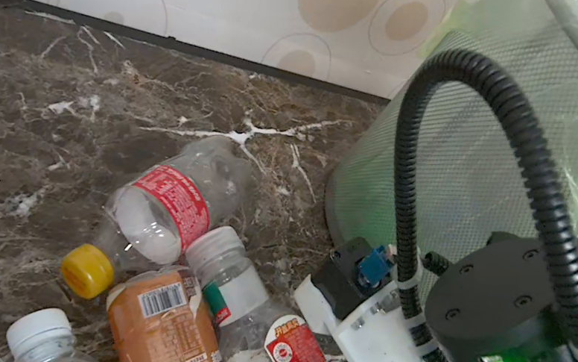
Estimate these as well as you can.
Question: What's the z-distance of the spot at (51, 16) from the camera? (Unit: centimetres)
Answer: 47.0 cm

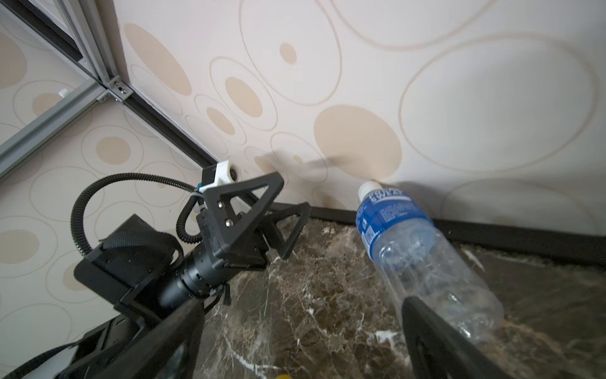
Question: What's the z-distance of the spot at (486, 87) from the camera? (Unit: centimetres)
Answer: 13.4 cm

